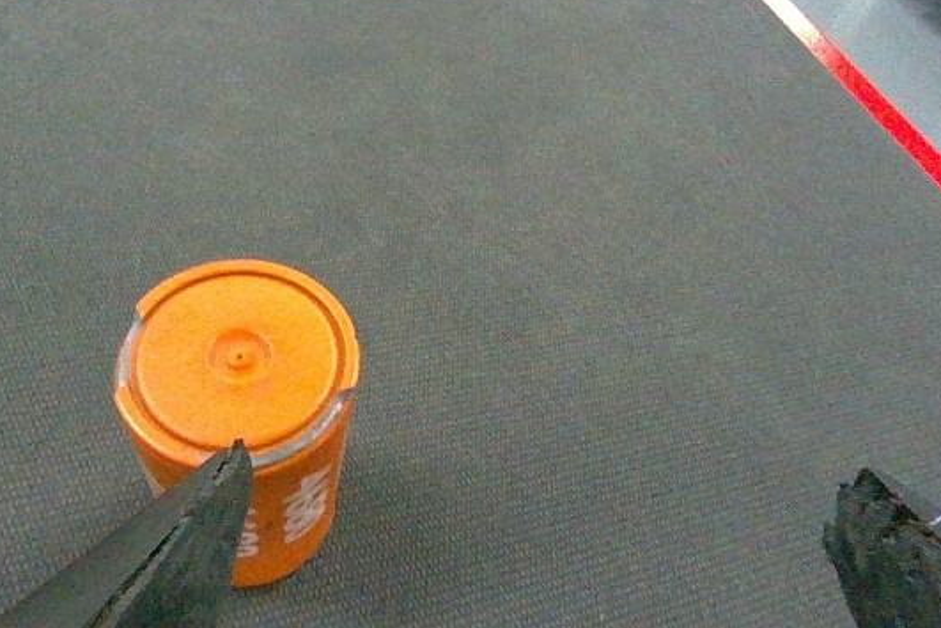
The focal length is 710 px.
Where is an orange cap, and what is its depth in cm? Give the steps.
Location: (240, 348)
Opposite edges: (119, 363), (358, 363)
Span in the image = 358 − 119 = 239 px
Real span ≈ 4.3 cm
Distance from the camera = focal length × real span ÷ span in the image = 710 × 4.3 ÷ 239 = 12.8 cm
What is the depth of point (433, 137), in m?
0.29
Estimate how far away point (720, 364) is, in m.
0.24
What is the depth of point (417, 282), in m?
0.24
